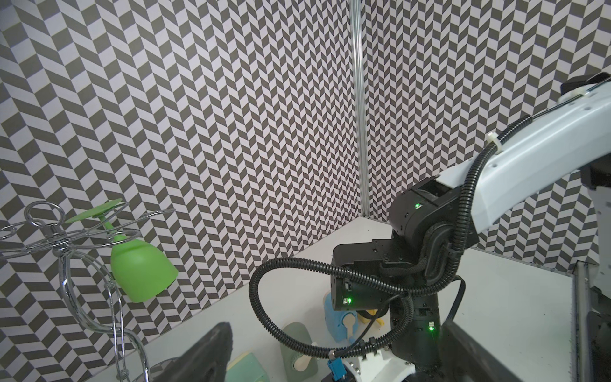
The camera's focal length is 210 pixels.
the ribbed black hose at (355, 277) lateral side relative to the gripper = Right.
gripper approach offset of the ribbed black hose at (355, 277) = 4.1 inches.
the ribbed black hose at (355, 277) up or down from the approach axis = Down.
